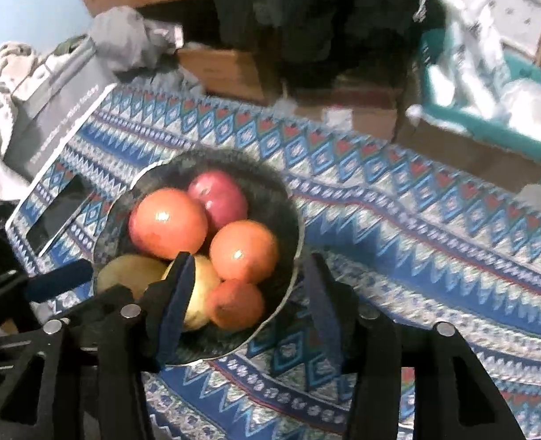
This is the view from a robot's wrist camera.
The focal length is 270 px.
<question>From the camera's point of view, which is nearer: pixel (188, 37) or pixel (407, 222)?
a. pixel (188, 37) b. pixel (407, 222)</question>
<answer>b</answer>
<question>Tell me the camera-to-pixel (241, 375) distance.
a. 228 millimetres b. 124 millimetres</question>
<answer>a</answer>
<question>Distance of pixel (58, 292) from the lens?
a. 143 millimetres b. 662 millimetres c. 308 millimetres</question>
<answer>a</answer>
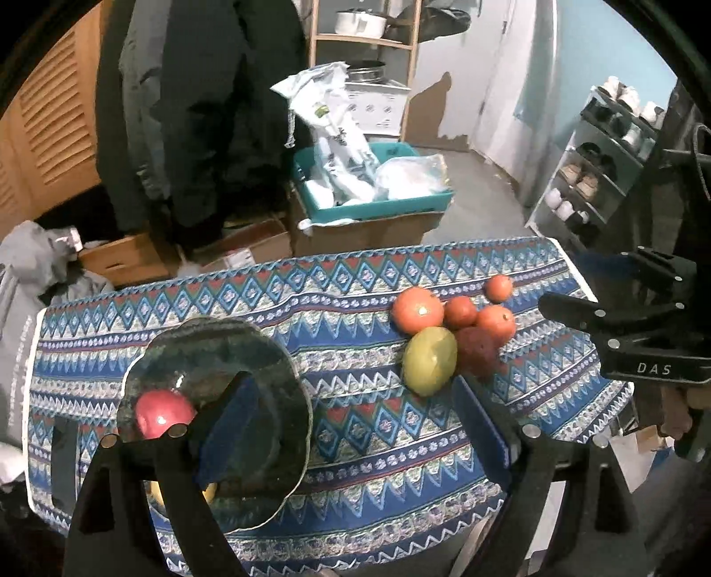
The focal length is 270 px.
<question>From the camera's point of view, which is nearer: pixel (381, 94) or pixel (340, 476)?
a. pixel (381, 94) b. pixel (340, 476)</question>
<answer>b</answer>
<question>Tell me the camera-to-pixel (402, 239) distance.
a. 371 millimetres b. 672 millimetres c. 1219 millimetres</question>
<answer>b</answer>
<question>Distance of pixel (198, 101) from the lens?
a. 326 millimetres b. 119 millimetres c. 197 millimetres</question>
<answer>a</answer>
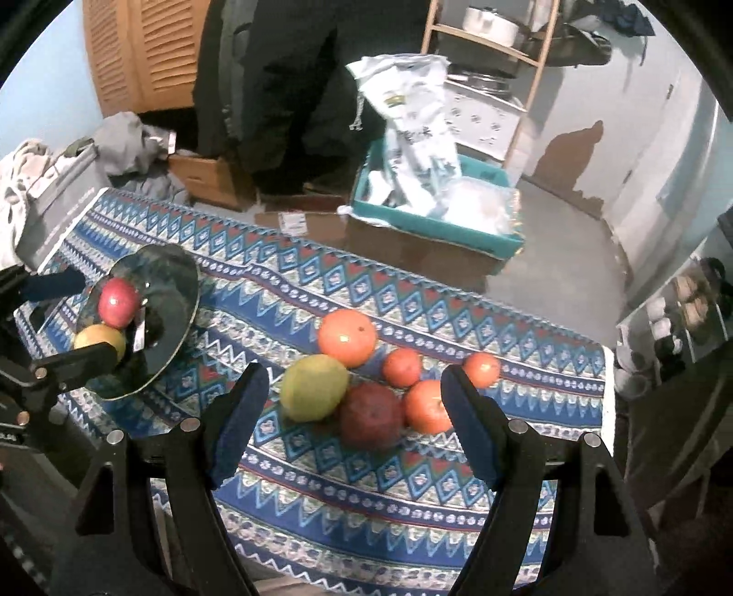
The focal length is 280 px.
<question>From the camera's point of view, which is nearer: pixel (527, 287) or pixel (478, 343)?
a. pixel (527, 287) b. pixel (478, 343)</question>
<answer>b</answer>
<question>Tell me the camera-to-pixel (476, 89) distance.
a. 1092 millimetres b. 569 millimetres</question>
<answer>b</answer>
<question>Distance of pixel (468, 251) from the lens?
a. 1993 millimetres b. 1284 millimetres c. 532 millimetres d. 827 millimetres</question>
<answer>c</answer>
